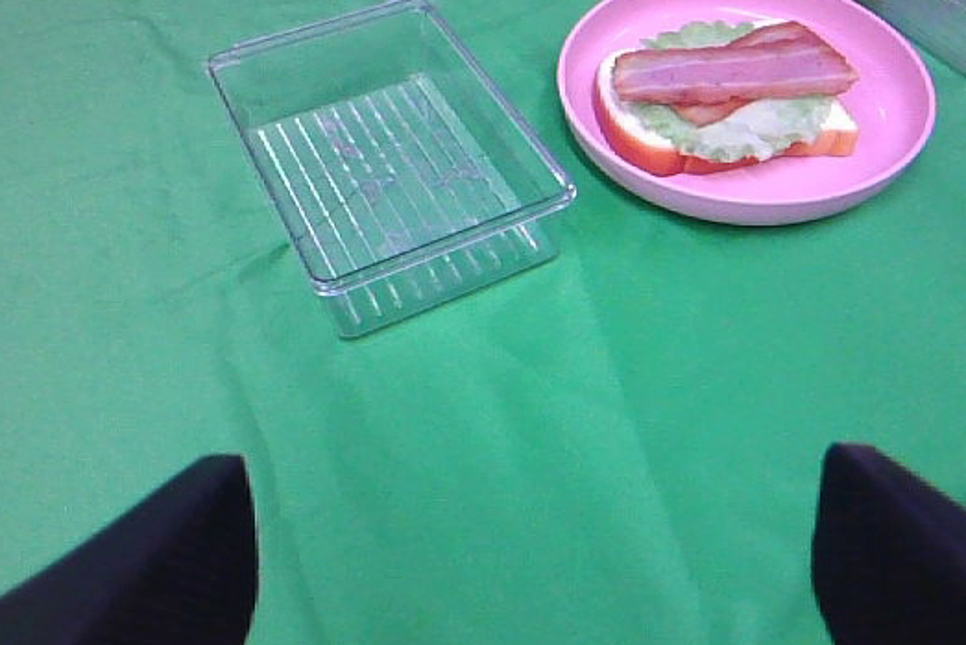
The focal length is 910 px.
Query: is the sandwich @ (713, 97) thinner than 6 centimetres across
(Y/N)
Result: N
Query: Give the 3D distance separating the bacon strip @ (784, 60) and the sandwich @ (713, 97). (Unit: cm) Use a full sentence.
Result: As the crow flies, the bacon strip @ (784, 60) to the sandwich @ (713, 97) is 5.1 centimetres.
